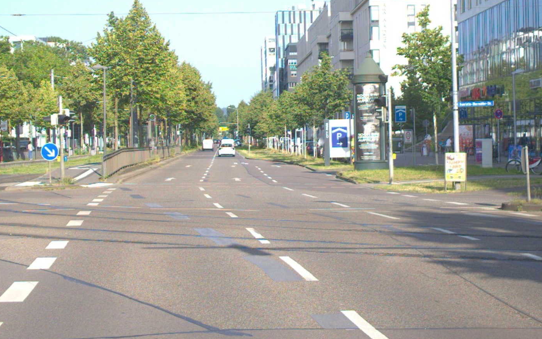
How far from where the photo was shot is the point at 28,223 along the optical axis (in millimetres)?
23785

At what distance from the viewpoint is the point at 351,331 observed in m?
10.3

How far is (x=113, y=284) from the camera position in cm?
1347

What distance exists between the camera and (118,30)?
64864mm

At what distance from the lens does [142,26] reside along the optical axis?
244 feet

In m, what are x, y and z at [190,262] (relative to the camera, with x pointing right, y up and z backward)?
(-0.95, -1.09, -15.60)

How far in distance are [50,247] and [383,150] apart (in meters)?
42.5

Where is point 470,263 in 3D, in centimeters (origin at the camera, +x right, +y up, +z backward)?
(230, -108, -1539)

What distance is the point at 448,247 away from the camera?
58.9 ft

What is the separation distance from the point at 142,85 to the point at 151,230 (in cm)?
5299

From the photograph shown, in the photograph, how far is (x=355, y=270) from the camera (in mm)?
14604

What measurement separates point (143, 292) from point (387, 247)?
6046 mm

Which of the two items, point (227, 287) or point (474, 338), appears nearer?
point (474, 338)

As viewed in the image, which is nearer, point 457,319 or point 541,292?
point 457,319

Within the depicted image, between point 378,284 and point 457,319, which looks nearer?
point 457,319

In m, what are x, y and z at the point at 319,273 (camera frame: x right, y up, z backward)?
(0.52, -1.11, -14.24)

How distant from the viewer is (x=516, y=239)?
19.1 metres

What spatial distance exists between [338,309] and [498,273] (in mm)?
3306

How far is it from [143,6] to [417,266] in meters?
61.3

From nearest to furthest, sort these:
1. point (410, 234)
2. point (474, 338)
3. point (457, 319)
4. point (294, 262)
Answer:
point (474, 338) < point (457, 319) < point (294, 262) < point (410, 234)

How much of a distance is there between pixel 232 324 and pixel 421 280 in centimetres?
368

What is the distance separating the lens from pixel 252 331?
1035 centimetres

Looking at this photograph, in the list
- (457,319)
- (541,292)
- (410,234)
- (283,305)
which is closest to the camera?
(457,319)
